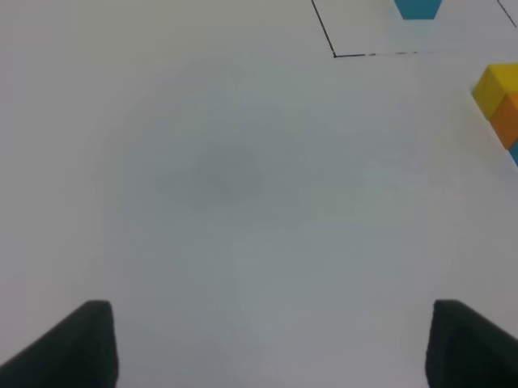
For the fingertips to be even with the yellow cube at 494,88, the arm must advance 373 mm.
To center on the yellow cube at 494,88, the arm must translate right.
